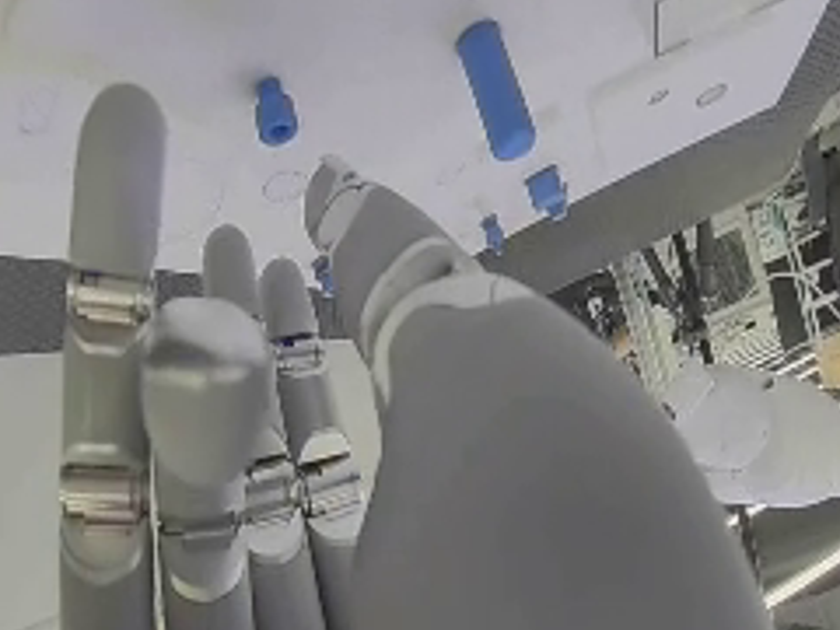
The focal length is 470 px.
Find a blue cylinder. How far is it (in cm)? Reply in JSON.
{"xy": [498, 92], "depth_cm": 14.6}
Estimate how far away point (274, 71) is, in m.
0.147
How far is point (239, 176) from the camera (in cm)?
19.5
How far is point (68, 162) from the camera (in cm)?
14.0
